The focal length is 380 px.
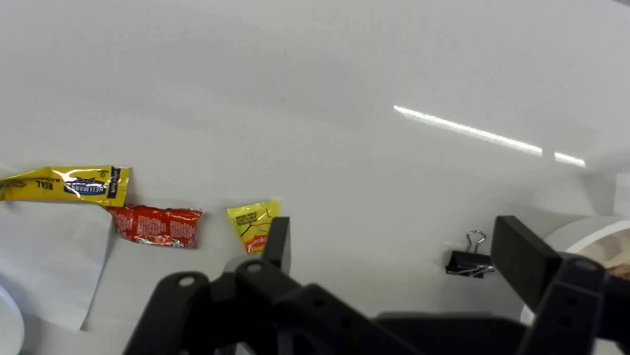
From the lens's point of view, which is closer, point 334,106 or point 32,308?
point 334,106

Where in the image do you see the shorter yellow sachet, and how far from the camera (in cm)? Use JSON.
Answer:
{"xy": [252, 222], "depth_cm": 28.6}

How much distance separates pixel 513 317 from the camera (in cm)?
33.8

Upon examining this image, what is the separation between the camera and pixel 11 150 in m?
0.265

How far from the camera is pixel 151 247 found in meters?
0.297

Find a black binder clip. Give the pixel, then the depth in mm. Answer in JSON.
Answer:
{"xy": [469, 264], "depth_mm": 304}

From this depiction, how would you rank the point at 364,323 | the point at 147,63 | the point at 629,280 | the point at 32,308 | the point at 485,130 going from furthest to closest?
the point at 32,308 > the point at 485,130 > the point at 147,63 > the point at 629,280 > the point at 364,323

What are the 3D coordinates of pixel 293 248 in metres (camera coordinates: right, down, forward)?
(-0.017, 0.057, 0.303)

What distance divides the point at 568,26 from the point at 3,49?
0.365 m

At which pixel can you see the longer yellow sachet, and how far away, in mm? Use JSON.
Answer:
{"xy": [88, 186], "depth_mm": 266}

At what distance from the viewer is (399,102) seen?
10.41 inches

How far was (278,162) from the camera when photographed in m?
0.277

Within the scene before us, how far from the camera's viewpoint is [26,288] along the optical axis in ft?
0.988

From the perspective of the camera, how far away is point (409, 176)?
0.935 ft

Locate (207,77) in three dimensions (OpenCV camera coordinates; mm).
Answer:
(-71, -66, 254)

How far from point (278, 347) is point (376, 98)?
0.653ft

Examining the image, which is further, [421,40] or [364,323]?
[421,40]

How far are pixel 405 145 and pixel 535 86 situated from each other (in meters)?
0.098

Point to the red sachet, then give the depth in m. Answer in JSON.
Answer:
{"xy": [157, 226], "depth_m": 0.279}

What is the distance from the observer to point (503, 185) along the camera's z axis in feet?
0.954

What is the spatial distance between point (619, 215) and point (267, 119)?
28.0 cm
